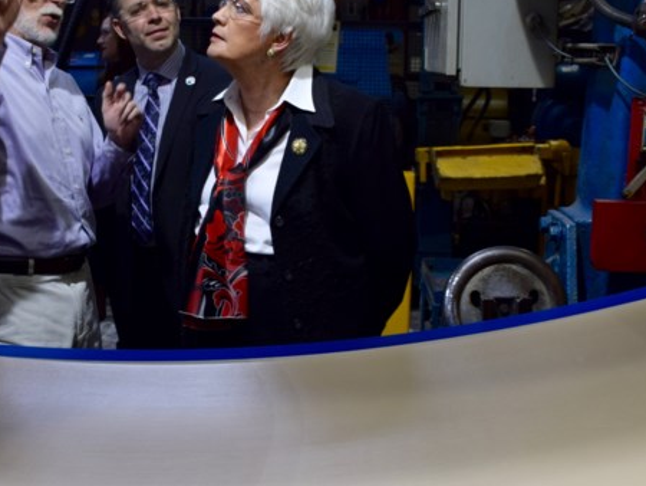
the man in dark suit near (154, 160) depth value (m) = 3.45
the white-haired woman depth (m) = 3.08
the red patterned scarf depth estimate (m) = 3.10
